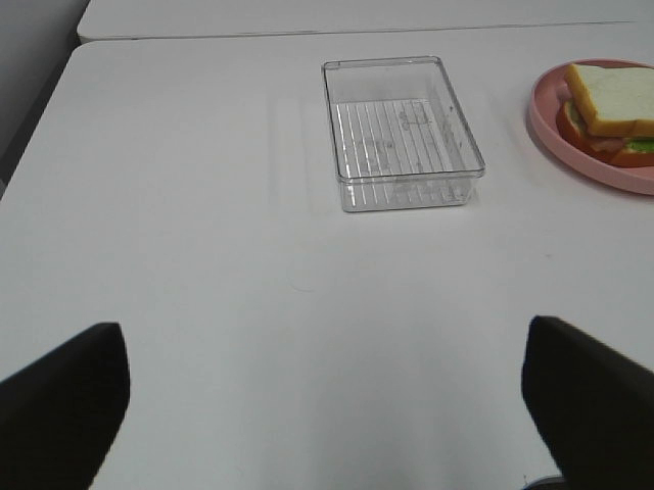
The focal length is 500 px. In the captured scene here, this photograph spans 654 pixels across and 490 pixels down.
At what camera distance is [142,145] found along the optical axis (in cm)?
54.3

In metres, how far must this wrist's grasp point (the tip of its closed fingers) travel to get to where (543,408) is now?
0.050

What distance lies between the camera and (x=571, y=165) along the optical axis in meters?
0.509

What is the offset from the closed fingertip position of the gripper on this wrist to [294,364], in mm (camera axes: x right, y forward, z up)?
(-22, 256, -75)

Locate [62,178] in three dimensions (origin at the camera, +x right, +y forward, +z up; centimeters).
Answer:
(-26.3, 51.0, 4.5)

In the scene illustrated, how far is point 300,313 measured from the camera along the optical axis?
406 millimetres

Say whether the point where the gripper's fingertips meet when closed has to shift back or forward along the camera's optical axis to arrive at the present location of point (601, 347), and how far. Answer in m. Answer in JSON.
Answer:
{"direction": "back", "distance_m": 0.019}

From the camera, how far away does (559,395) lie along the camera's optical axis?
0.348 feet

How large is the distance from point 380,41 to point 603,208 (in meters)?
0.361

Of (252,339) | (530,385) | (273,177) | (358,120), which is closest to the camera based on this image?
(530,385)

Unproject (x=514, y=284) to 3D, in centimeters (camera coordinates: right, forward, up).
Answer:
(15.9, 42.5, -5.2)

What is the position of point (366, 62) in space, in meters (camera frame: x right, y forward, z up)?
(0.046, 0.566, 0.179)

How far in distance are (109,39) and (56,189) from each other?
0.287m

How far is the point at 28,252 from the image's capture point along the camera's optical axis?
0.448 m

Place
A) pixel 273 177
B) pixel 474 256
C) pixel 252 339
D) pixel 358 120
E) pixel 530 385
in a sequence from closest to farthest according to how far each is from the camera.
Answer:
pixel 530 385
pixel 252 339
pixel 474 256
pixel 273 177
pixel 358 120

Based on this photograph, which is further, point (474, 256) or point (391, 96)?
point (391, 96)

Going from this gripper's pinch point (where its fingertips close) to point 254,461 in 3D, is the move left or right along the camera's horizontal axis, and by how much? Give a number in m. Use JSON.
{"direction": "left", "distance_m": 0.046}

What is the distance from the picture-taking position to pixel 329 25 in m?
0.712

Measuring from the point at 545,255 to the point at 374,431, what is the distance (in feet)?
0.721

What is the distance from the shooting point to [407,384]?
1.202 ft

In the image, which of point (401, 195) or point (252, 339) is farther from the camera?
point (401, 195)

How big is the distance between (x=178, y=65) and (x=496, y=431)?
1.791 feet

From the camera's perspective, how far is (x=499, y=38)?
0.687 metres

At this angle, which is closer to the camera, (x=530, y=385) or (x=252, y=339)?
(x=530, y=385)

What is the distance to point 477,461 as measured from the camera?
0.331 meters

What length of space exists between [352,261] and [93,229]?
239 millimetres

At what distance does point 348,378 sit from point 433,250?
0.470 feet
